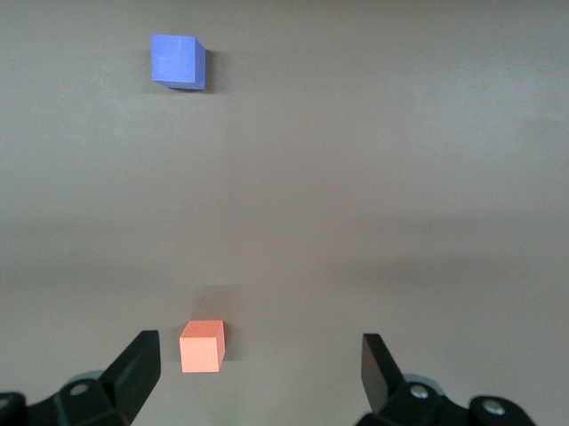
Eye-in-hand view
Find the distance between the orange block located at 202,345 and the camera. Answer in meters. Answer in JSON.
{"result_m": 0.553}

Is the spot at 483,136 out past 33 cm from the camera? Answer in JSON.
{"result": true}

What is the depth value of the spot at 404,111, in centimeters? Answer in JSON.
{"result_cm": 53.8}

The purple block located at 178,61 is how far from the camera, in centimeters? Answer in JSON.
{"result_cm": 46.8}

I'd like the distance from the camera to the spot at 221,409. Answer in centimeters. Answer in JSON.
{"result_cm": 64.0}

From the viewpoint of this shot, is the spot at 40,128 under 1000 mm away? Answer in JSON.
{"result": true}

